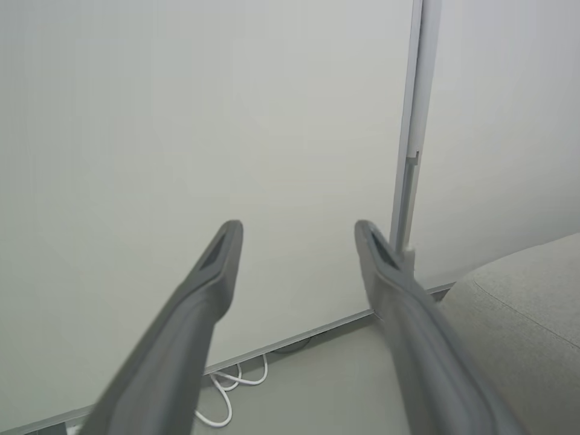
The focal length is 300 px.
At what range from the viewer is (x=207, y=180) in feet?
1.714

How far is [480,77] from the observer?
2.214 feet

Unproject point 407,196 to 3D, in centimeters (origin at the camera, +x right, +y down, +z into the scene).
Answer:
(29.7, -5.4, 72.4)

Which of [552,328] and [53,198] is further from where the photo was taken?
[53,198]

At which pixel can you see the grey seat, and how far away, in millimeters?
[550,326], 363 millimeters

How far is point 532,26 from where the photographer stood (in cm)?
68.0

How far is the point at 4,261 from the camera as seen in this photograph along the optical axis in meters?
0.447

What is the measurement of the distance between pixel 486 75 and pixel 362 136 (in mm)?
384

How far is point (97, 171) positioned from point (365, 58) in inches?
20.10

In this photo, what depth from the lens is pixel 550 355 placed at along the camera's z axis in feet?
1.139

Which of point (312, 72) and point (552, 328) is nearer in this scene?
point (552, 328)

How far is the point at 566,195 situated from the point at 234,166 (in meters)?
1.237

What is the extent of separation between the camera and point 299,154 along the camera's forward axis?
572 millimetres

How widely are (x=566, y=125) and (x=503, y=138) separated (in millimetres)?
325

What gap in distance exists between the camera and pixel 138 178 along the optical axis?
0.480 m

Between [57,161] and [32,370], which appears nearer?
[57,161]

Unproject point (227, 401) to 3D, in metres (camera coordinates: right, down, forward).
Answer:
(-0.135, 0.400, 0.653)

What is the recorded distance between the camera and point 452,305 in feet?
1.644
